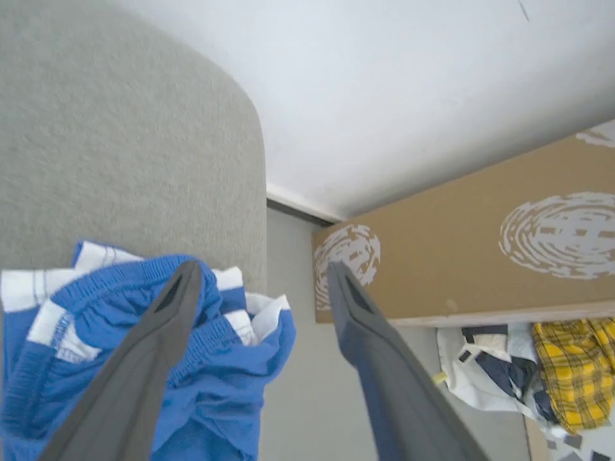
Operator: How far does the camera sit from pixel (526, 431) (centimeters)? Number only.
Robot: 128.2
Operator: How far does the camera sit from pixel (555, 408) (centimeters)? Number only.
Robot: 81.8
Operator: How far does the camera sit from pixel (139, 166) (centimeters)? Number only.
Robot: 24.4
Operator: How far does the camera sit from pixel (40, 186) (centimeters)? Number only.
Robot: 18.5
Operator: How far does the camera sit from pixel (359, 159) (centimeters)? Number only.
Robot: 64.2
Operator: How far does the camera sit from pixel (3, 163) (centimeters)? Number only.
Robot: 17.3
